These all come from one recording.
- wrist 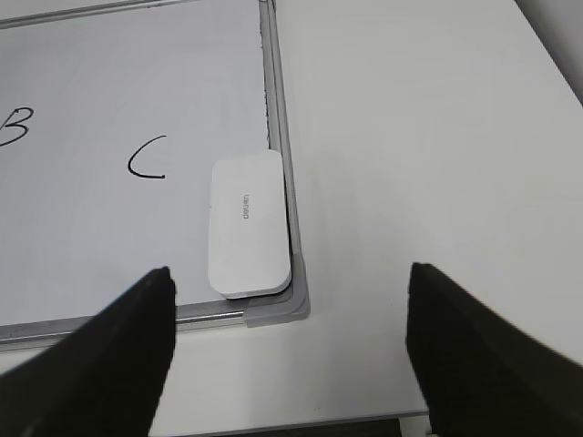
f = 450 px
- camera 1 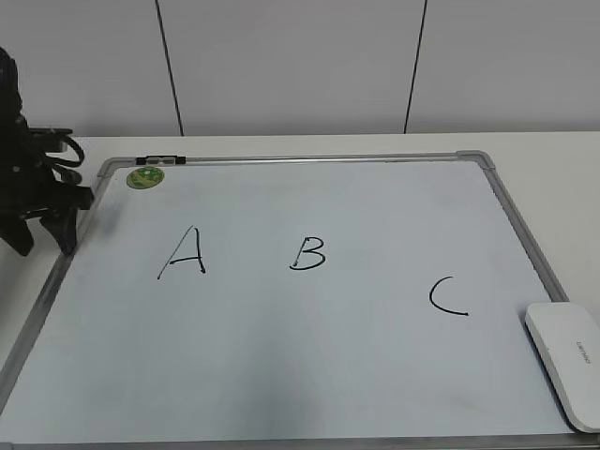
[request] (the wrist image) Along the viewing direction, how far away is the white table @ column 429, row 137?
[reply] 42.4 centimeters.
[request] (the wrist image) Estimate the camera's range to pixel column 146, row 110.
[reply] 47.7 centimeters.
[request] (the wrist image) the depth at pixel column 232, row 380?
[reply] 31.9 centimeters.
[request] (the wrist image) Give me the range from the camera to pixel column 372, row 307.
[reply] 33.7 centimeters.
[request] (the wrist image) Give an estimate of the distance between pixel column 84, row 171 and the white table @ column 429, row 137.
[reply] 33.3 centimeters.
